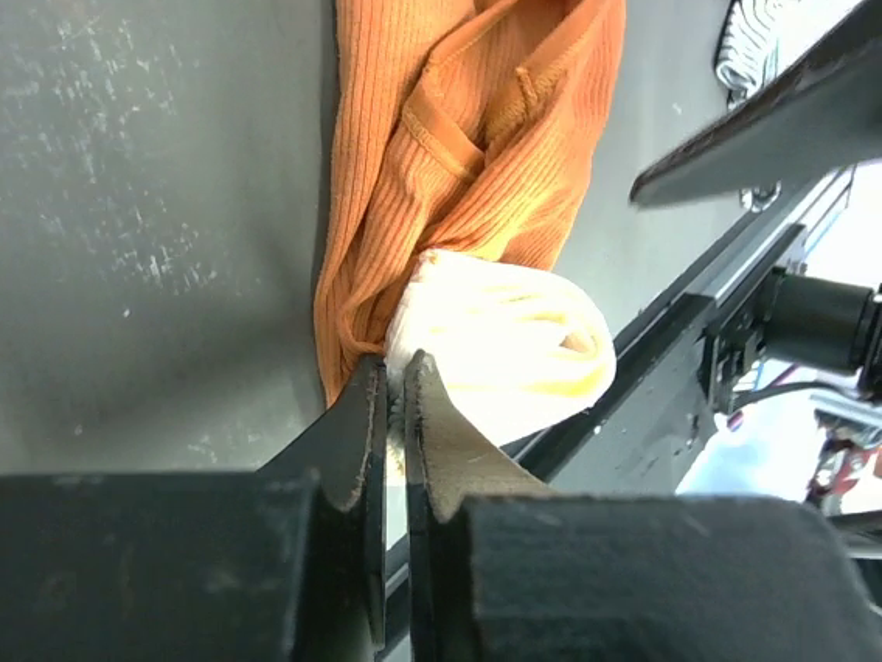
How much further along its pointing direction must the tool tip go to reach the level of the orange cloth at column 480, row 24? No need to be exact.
0.05 m.
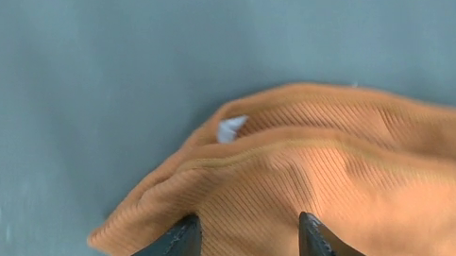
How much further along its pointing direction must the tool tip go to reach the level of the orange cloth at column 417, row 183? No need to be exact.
0.02 m.
